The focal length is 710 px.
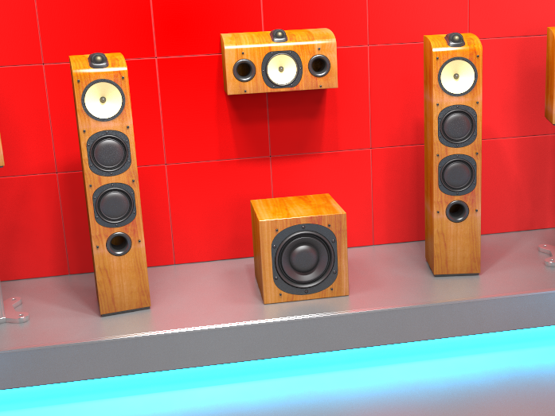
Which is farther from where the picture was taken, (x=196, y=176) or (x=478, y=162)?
(x=196, y=176)

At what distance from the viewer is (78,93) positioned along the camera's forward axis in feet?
8.72

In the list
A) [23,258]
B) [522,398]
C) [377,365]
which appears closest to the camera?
[522,398]

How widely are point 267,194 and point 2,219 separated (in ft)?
4.06

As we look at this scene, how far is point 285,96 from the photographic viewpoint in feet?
10.9

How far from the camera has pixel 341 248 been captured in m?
2.91

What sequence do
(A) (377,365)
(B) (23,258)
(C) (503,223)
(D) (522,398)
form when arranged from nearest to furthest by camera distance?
(D) (522,398) < (A) (377,365) < (B) (23,258) < (C) (503,223)

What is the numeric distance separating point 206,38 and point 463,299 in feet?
5.30

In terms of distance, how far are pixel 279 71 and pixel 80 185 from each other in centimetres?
108

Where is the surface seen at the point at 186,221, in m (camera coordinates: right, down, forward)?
(-0.44, 0.06, 3.42)

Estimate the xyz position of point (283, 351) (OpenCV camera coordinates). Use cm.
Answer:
(3, 56, 279)

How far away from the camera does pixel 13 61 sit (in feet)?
10.3

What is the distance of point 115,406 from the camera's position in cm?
270

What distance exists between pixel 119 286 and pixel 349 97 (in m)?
1.40

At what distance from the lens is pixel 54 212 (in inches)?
131

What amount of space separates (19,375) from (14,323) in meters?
0.28

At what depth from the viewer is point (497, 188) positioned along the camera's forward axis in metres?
3.60

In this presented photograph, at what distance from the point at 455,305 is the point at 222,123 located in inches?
52.9

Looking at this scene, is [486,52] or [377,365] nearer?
[377,365]

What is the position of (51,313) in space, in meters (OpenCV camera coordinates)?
(-0.94, 0.44, 2.96)

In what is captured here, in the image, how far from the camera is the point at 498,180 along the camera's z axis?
3.59 m

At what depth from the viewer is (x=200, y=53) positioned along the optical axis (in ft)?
10.6

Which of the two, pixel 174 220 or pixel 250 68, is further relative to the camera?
pixel 174 220
